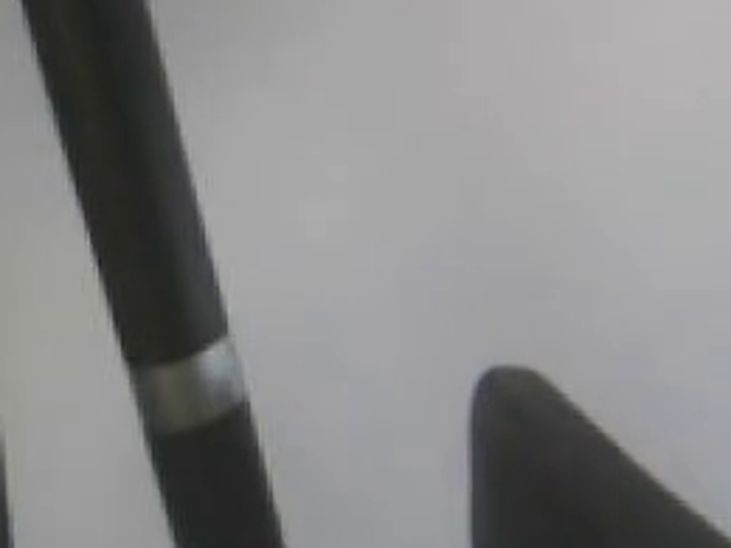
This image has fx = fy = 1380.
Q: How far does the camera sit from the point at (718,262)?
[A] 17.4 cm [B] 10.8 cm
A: [A] 17.4 cm
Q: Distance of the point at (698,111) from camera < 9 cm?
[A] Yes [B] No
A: [B] No
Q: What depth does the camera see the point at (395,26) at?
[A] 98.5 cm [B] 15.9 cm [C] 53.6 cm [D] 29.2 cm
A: [B] 15.9 cm
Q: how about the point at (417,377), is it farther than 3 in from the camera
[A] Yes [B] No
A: [A] Yes
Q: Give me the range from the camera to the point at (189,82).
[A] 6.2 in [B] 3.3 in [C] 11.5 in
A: [A] 6.2 in
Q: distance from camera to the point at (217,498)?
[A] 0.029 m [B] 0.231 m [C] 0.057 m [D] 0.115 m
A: [D] 0.115 m
